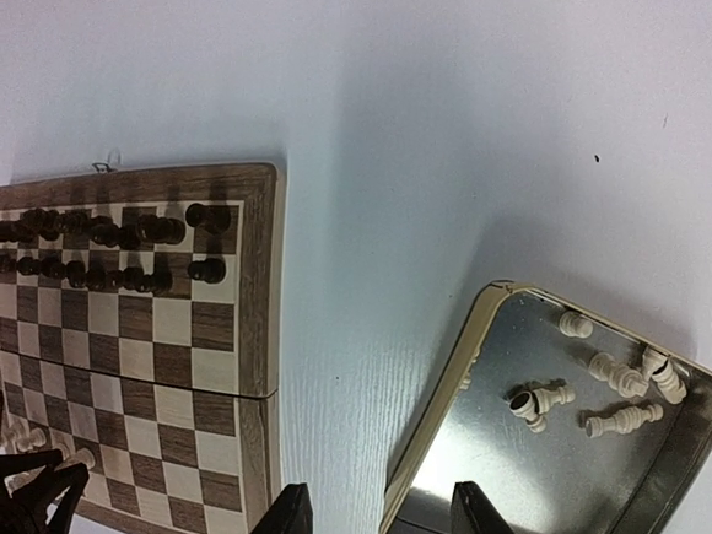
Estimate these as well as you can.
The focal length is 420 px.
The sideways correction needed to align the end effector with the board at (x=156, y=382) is 15.2 cm to the left.
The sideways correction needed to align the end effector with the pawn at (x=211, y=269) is 9.8 cm to the left.
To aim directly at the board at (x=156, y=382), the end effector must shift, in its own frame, down.
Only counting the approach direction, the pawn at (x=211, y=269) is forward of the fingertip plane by 15.4 cm.
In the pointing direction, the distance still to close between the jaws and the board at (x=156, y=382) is 13.9 cm.
